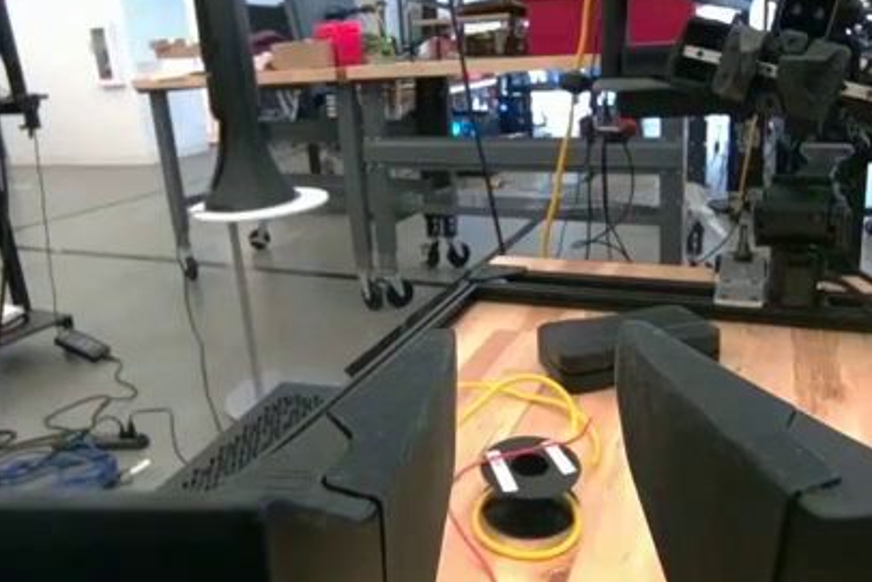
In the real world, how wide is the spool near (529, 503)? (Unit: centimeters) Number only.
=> 5.4
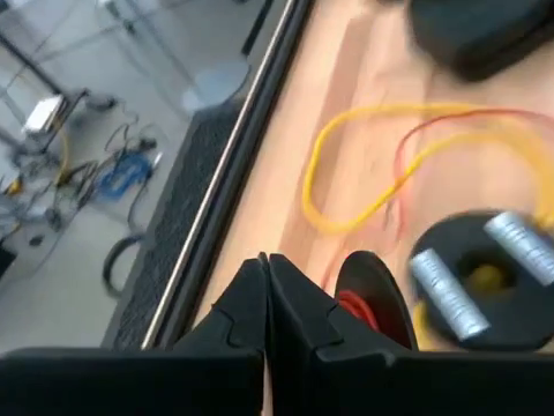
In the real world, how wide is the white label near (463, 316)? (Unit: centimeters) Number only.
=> 1.5
